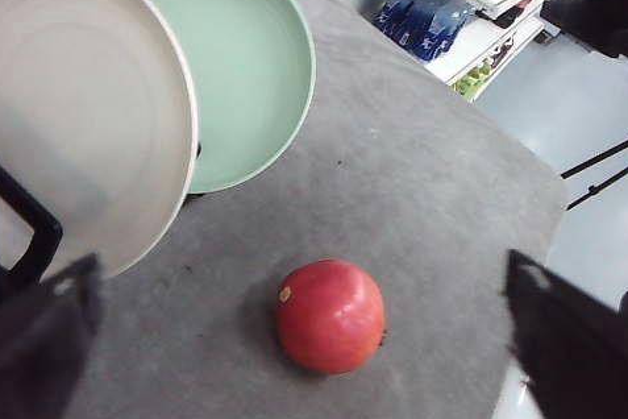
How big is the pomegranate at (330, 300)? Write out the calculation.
Actual span ≈ 8.0 cm
Edge pixels: (330, 258), (330, 373)
Span in pixels = 373 − 258 = 115 px
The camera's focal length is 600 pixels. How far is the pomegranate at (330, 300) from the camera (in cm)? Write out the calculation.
Depth = focal length × actual span / span in pixels = 600 × 8.0 / 115 = 41.7 cm
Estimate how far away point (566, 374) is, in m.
0.10
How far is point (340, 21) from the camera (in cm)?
97.4
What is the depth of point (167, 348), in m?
0.41
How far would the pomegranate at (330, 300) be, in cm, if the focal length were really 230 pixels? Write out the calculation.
Depth = focal length × actual span / span in pixels = 230 × 8.0 / 115 = 16.0 cm
